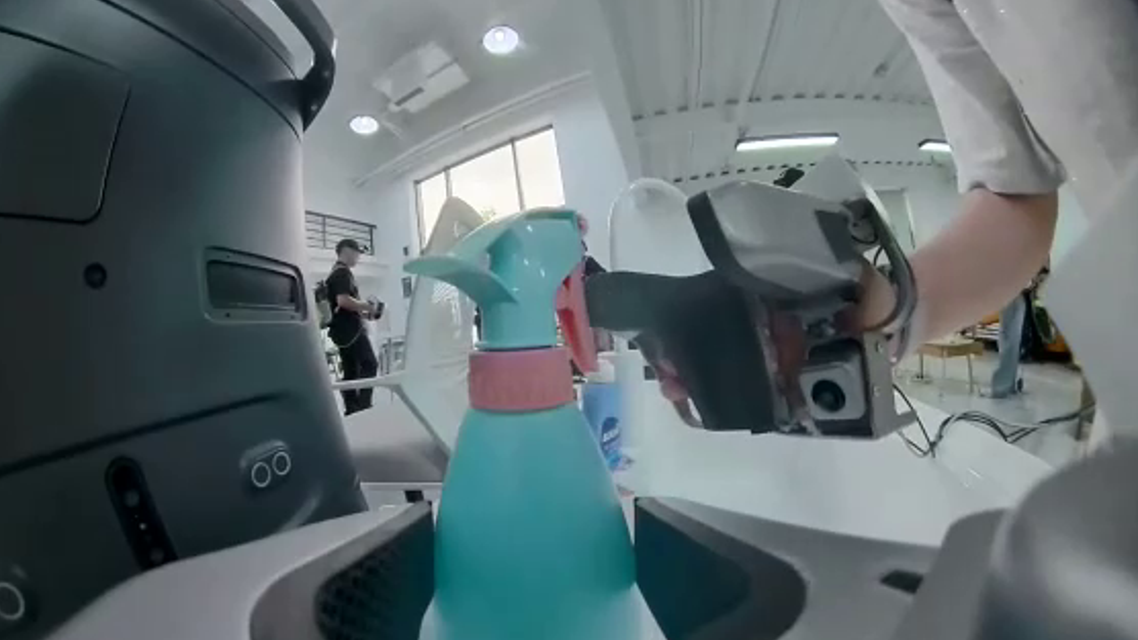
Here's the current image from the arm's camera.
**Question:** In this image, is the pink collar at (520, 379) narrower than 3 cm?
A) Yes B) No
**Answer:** A) Yes

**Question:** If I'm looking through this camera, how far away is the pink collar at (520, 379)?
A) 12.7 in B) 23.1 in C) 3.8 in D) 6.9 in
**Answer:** C) 3.8 in

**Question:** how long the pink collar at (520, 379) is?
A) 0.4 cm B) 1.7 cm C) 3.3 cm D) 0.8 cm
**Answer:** C) 3.3 cm

